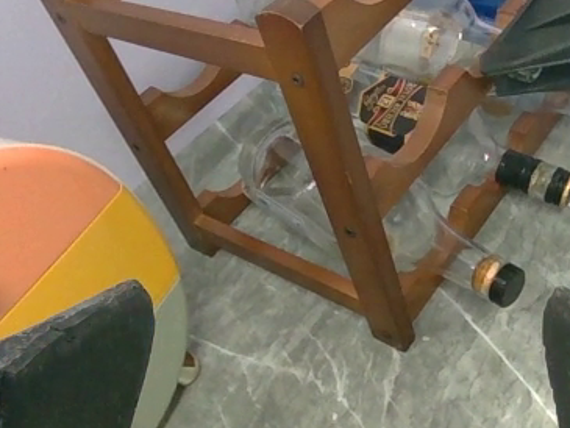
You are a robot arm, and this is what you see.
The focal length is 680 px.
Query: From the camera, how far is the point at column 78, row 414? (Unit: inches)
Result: 4.6 in.
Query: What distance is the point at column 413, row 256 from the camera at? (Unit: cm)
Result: 47.8 cm.
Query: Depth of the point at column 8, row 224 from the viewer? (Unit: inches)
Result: 13.9 in.
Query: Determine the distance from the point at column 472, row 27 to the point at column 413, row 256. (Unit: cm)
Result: 16.7 cm.
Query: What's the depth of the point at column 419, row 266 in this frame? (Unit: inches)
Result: 18.8 in.
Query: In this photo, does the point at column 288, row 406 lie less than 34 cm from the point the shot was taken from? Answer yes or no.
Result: No.
